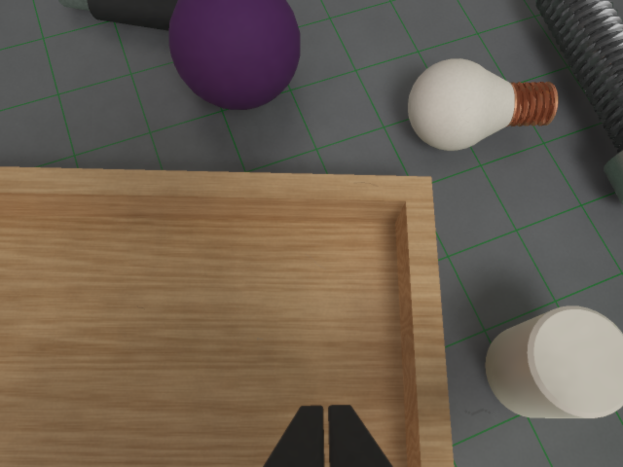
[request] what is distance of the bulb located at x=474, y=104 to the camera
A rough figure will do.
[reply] about 0.15 m
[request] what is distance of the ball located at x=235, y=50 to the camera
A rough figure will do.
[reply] about 0.14 m
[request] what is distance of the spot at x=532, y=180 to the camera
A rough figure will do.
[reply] about 0.17 m
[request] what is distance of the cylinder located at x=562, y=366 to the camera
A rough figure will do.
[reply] about 0.12 m
